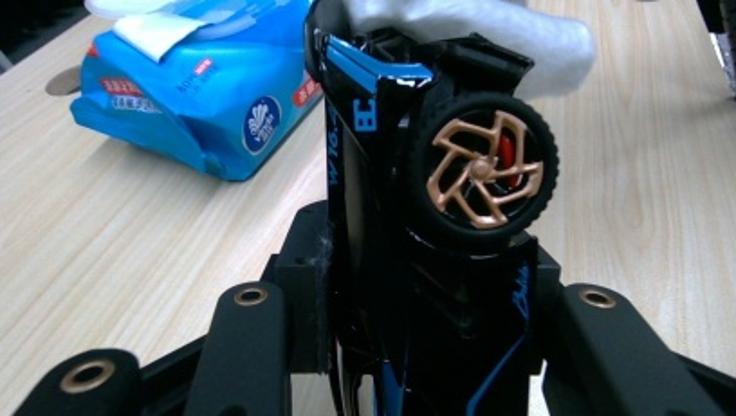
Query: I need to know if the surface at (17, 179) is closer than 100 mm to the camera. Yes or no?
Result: no
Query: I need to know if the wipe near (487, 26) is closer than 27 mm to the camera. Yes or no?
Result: no
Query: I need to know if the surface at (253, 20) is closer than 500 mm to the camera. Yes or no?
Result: yes
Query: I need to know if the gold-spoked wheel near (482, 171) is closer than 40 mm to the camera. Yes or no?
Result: no
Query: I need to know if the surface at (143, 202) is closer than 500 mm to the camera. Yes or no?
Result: yes
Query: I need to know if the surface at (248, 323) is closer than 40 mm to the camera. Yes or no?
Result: no
